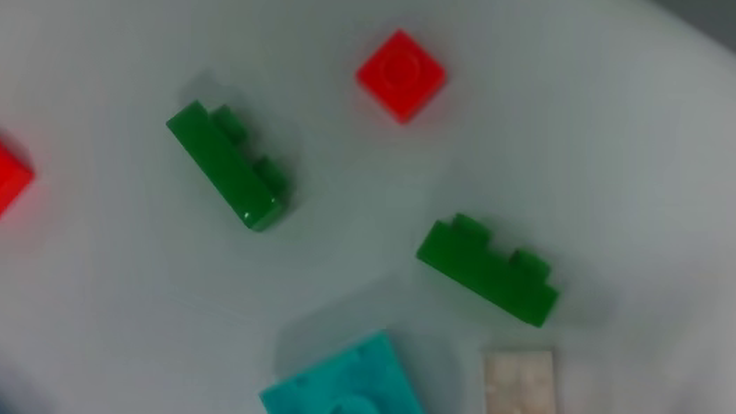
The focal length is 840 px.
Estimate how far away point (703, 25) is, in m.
0.194
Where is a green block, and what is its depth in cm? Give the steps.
Position in the image: (455, 248)
Opposite edges: (431, 230), (553, 303)
Size in the image = √((553 − 431)² + (303 − 230)²) = 142 px
True size ≈ 3.1 cm
Distance from the camera = focal length × true size / size in the image = 840 × 3.1 / 142 = 18.3 cm
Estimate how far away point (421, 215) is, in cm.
20.3
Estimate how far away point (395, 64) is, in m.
0.199
